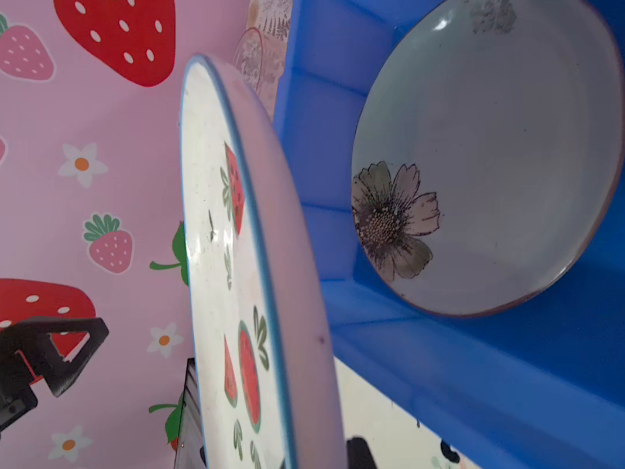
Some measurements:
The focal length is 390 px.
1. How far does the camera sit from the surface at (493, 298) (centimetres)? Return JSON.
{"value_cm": 22.4}
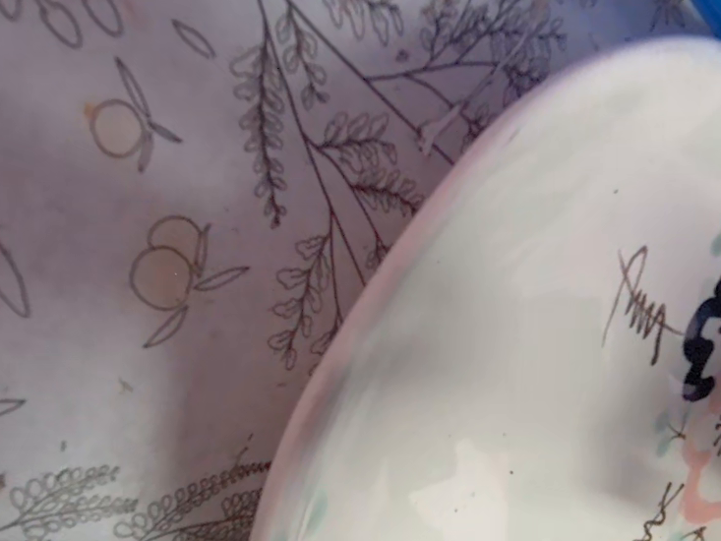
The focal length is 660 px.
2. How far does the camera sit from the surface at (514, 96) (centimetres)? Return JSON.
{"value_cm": 13.6}
